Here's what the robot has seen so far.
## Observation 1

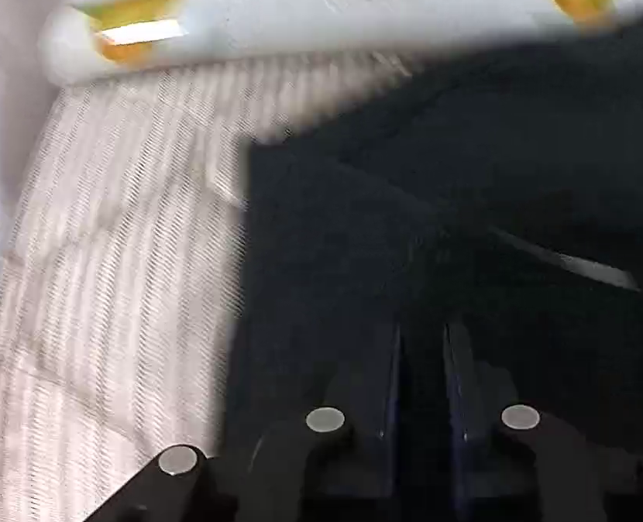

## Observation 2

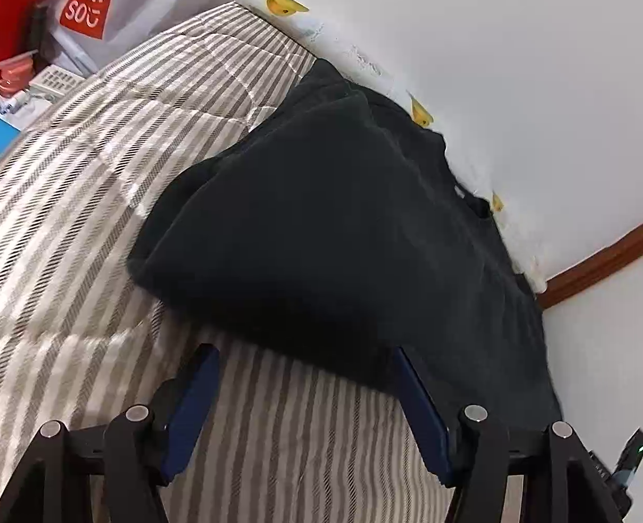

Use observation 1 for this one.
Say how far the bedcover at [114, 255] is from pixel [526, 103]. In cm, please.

18 cm or so.

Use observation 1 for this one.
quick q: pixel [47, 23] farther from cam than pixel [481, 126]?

yes

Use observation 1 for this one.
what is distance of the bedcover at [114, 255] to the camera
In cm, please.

18 cm from the camera.

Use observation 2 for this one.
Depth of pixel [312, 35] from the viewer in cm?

Roughly 32 cm from the viewpoint.

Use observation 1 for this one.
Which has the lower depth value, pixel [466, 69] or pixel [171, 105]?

That's pixel [466, 69].

